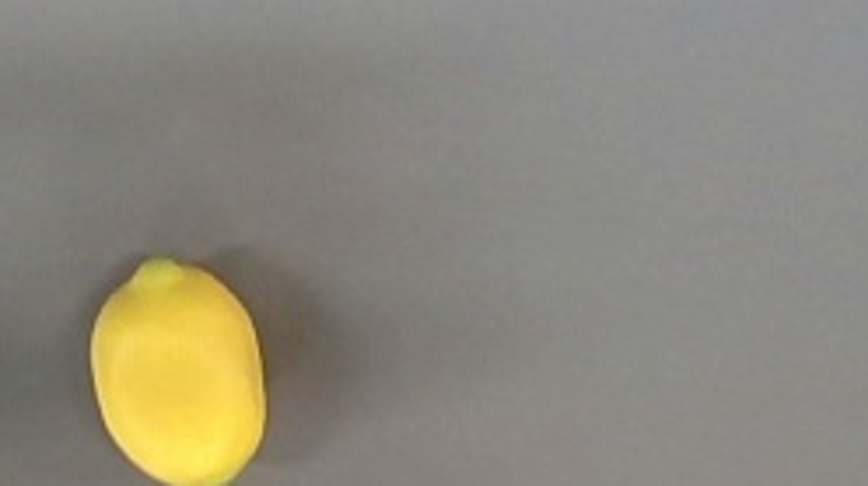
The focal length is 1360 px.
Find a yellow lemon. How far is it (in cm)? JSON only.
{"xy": [173, 333], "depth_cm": 48.2}
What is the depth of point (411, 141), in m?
0.520
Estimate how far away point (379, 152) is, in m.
0.521
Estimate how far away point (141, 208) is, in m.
0.525
